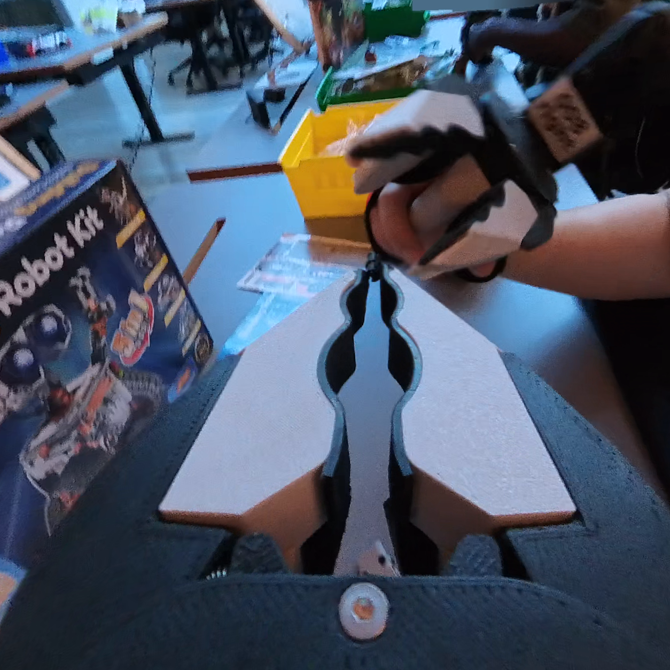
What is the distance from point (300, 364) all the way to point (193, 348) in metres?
0.41

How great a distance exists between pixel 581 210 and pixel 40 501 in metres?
0.49

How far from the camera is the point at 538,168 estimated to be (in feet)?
0.75

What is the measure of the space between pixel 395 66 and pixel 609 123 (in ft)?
2.22

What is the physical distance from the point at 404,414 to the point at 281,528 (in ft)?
0.09

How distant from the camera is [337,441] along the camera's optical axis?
0.252 ft

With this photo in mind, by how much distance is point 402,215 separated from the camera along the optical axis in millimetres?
255

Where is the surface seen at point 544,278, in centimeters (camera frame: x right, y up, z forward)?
(20.4, 5.6, 39.3)

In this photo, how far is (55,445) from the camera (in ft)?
1.05

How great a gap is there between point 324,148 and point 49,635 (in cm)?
77.3

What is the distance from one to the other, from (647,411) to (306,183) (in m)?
0.52

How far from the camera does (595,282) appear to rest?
15.00 inches

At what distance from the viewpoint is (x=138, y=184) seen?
2.87 meters

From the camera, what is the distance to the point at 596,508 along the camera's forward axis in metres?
0.06

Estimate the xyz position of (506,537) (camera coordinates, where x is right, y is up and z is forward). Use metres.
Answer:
(0.025, -0.029, 0.061)

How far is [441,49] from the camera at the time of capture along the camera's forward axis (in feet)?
4.27

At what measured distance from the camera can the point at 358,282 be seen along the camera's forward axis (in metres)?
0.12

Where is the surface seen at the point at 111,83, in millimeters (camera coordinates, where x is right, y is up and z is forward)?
(-2476, 2868, 4984)
